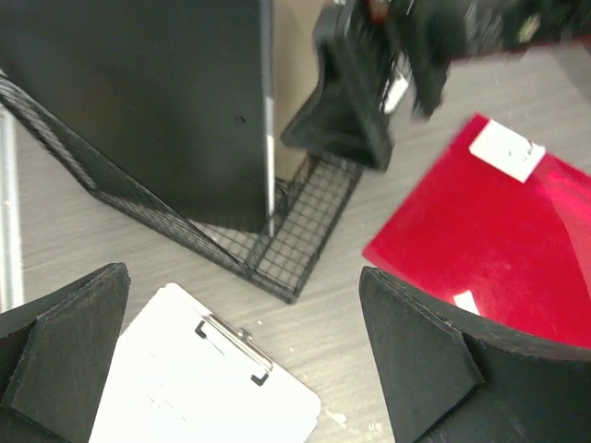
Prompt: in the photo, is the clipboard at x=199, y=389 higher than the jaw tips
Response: no

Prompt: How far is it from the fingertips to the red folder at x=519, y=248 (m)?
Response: approx. 0.436 meters

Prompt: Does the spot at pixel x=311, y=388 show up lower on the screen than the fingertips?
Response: yes

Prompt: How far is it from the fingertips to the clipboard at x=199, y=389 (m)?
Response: approx. 0.321 meters

